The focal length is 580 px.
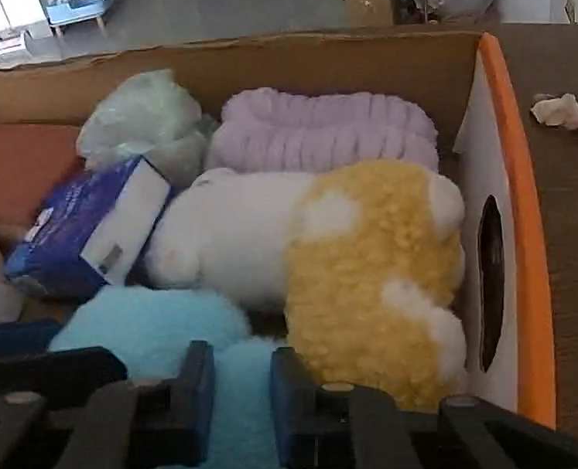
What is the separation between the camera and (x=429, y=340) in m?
0.15

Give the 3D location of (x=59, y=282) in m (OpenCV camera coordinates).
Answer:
(-0.090, 0.019, 0.214)

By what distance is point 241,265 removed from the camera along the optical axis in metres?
0.20

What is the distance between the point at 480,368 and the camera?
0.546ft

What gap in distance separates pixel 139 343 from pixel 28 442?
7.5 centimetres

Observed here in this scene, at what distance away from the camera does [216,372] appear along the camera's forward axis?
0.14m

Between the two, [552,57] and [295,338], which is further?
[552,57]

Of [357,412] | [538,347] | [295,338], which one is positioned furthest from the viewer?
[295,338]

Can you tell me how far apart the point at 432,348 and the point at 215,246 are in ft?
0.28

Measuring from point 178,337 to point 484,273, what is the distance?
10.1 cm

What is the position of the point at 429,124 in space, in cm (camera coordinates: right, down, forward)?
(6.2, -4.8, 24.4)

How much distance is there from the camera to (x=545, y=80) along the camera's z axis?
331mm

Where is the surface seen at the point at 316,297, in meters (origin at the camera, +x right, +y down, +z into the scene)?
(0.008, 0.019, 0.171)

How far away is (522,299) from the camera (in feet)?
0.46

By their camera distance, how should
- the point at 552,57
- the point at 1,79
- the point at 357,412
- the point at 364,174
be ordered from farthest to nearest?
the point at 552,57 → the point at 1,79 → the point at 364,174 → the point at 357,412

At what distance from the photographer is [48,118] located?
31.0 cm

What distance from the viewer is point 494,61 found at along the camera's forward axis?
0.22 m

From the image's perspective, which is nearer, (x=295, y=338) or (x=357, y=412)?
(x=357, y=412)

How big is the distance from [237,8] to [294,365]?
255.5 centimetres

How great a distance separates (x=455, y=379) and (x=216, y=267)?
0.09 meters

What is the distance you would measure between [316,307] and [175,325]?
0.136 ft

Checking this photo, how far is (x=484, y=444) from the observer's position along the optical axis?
0.08 m

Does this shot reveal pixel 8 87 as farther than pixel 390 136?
Yes
